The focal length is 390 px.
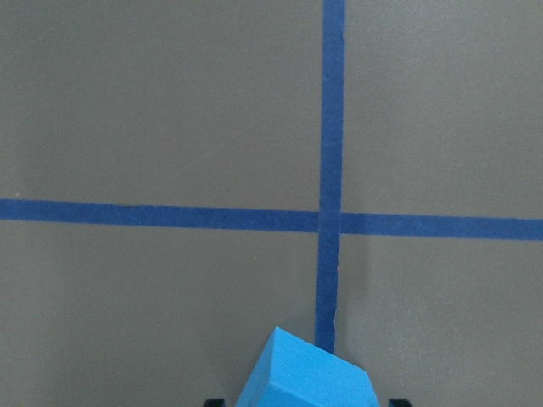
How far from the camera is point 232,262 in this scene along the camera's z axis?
18.6cm

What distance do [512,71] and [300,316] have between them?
0.148 meters

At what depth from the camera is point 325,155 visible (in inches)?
7.12

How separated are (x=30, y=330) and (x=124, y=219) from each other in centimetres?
7.3

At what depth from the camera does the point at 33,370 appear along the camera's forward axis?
0.193 metres

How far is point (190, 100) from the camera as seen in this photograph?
0.181 meters

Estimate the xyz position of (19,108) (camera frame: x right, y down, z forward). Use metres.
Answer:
(-0.119, -0.044, 0.184)

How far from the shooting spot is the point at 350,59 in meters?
0.177

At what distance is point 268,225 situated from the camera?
184 millimetres

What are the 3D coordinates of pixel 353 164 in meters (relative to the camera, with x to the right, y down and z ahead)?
(0.038, -0.018, 0.181)

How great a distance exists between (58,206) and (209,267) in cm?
7.7

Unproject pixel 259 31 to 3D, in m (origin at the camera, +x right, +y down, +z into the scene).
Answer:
(-0.006, -0.077, 0.177)

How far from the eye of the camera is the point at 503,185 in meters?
0.180

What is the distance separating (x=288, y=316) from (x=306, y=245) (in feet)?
0.116

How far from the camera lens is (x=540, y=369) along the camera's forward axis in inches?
7.29

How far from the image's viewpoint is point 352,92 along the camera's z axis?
0.178m

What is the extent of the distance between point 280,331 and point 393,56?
13.7cm

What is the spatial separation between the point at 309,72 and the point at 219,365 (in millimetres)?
145
